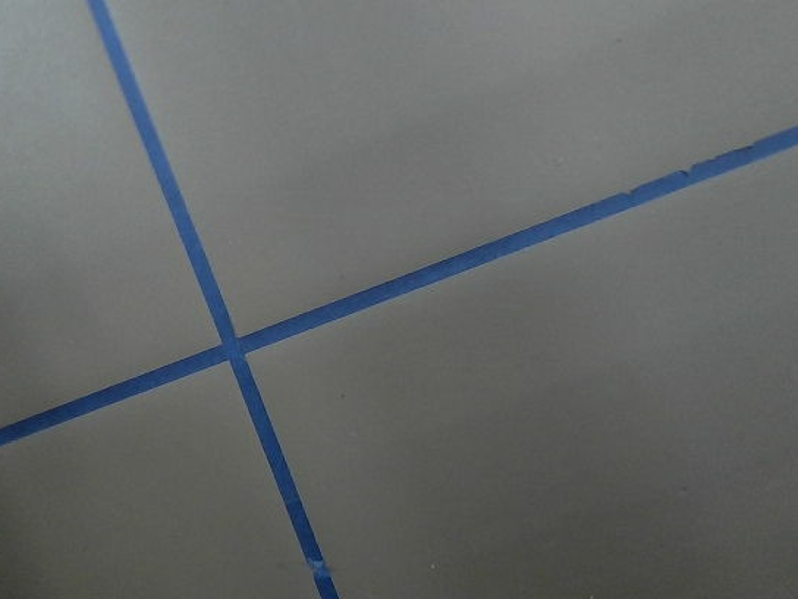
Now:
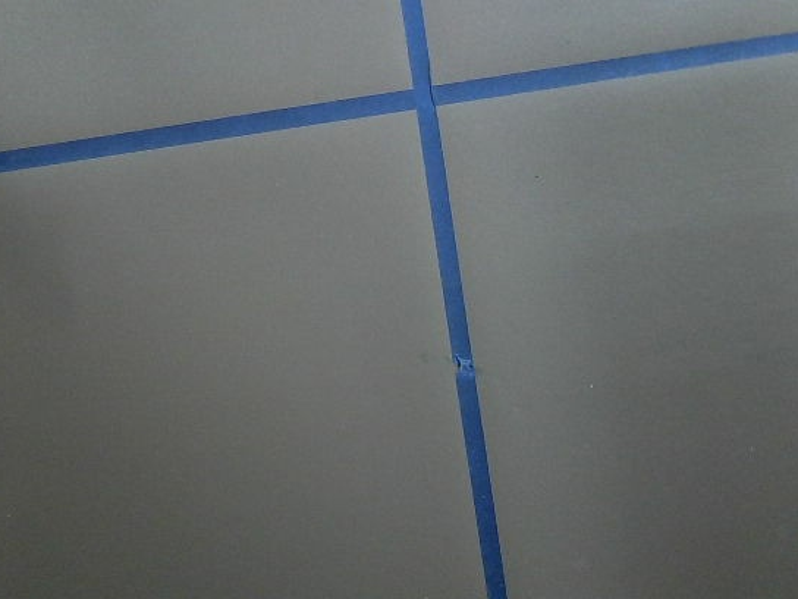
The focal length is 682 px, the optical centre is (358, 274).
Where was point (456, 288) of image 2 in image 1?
[296, 502]
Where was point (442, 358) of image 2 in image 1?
[298, 564]
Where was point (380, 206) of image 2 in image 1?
[218, 446]
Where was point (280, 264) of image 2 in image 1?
[148, 510]
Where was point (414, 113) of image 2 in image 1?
[228, 364]
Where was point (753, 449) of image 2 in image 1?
[590, 597]
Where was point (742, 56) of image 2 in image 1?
[498, 255]
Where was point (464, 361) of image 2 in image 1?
[317, 564]
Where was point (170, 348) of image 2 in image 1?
[77, 593]
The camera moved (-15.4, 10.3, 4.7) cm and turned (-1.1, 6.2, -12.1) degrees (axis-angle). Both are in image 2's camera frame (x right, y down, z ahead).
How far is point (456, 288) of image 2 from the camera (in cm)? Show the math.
Same point in image 1: (296, 502)
Lens distortion: small
Corrected for the turn = (296, 502) rotated by (1.1, -6.2, 12.1) degrees = (176, 466)
Parallax in x = 176 - 456 = -280 px
Pixels from centre = 176 - 358 = -182 px
Depth = (focal length · move right - pixels from centre · move ahead) / parallax = (682 · (-15.4) - (-182) · 4.7) / (-280) = (-10502.8 - (-855.4)) / (-280) = -9647.4 / (-280) = 34.5 cm
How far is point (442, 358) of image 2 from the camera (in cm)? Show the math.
Same point in image 1: (298, 564)
Lens distortion: small
Corrected for the turn = (298, 564) rotated by (1.1, -6.2, 12.1) degrees = (165, 527)
Parallax in x = 165 - 442 = -277 px
Pixels from centre = 165 - 358 = -193 px
Depth = (focal length · move right - pixels from centre · move ahead) / parallax = (682 · (-15.4) - (-193) · 4.7) / (-277) = (-10502.8 - (-907.1)) / (-277) = -9595.7 / (-277) = 34.6 cm
